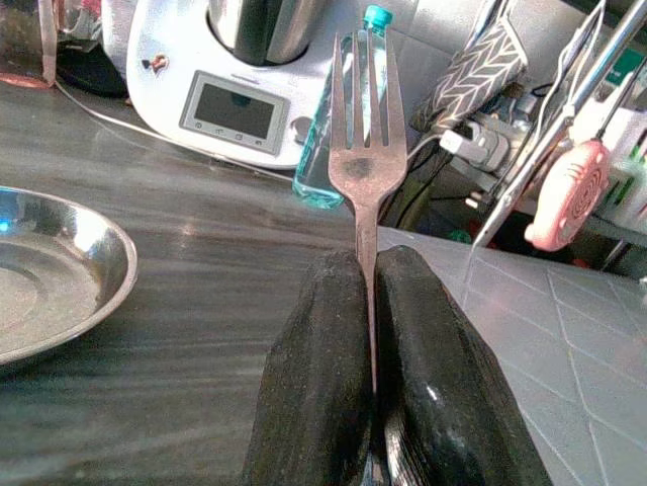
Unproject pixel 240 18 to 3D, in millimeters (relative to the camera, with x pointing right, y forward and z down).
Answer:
(-104, 509, -271)

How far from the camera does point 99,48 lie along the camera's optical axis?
61.1 cm

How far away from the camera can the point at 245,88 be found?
537 mm

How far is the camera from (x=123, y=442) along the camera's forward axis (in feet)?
0.585

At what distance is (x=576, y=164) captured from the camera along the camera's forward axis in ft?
1.645

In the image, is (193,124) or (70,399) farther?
(193,124)

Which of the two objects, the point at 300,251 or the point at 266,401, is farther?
the point at 300,251

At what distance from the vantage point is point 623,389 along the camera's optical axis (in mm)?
366

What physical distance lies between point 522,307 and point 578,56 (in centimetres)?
34.8

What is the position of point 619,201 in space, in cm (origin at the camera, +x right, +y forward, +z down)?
(47.8, 65.4, -5.3)

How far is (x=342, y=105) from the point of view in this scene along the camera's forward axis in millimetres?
134

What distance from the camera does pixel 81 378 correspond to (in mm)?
198

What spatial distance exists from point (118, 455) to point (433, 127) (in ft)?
2.234

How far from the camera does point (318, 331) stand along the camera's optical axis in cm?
6.5

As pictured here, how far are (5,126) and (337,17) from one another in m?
0.452

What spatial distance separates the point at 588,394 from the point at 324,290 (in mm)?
367

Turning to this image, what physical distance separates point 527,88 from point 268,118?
19.57 inches

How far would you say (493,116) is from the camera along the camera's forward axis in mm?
699

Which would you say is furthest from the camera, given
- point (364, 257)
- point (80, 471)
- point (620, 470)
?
point (620, 470)

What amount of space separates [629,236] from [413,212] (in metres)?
0.359

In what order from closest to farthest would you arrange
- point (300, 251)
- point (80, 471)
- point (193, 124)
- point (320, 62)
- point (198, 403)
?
point (80, 471), point (198, 403), point (300, 251), point (193, 124), point (320, 62)

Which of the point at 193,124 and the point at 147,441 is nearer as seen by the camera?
the point at 147,441

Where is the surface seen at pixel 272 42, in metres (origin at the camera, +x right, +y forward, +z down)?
(-0.069, 0.548, -0.260)
